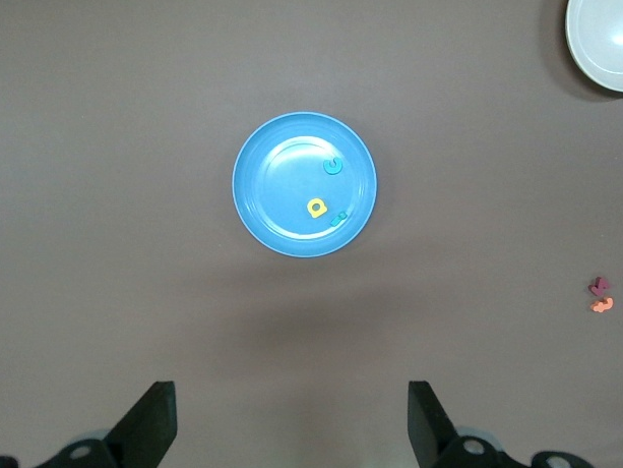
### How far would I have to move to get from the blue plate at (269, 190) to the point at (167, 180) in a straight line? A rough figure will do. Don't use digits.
six inches

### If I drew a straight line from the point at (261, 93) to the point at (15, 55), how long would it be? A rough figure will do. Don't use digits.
thirteen inches

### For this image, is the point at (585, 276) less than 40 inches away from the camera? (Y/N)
Y

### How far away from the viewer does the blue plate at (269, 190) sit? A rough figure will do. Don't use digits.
twenty-two inches

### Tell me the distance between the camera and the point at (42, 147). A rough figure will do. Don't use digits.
twenty-two inches

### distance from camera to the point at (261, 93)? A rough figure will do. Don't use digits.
twenty-one inches

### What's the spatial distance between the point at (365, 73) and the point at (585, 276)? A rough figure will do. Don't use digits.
eighteen inches

